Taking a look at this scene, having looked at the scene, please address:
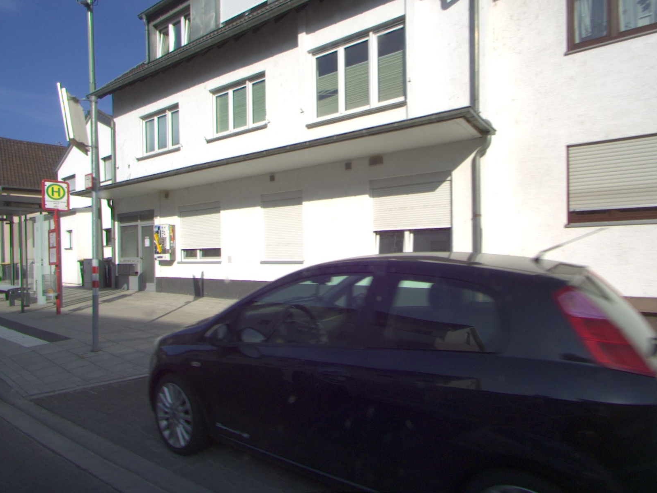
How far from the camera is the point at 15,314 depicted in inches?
363

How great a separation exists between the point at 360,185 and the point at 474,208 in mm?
2444

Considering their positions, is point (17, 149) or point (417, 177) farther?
point (17, 149)

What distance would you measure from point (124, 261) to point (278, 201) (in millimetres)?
7274

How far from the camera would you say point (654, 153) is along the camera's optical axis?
5.86 metres

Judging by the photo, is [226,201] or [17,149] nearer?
[226,201]

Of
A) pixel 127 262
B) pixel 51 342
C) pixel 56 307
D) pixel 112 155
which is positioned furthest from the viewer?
pixel 112 155

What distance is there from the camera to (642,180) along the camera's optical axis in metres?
5.93

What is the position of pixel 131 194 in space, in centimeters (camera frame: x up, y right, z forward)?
(159, -637, 1348)

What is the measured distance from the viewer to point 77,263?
1739 centimetres

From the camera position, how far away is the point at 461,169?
710 cm

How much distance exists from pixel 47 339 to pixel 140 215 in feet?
24.7

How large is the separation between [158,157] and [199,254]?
3.45m

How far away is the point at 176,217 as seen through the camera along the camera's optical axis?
1234 centimetres

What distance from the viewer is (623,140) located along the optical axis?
611cm

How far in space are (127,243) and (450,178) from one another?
11.2 meters

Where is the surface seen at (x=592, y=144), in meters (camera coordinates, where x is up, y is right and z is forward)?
(1.61, 4.31, 6.38)

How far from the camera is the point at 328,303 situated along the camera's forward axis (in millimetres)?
4038

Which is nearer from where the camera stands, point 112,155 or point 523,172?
point 523,172

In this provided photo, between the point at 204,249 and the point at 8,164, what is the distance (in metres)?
27.2

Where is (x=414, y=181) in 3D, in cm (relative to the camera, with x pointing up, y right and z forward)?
(120, 168, 773)

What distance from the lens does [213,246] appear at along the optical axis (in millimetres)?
11414

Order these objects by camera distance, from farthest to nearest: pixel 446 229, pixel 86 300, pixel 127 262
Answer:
pixel 127 262
pixel 86 300
pixel 446 229
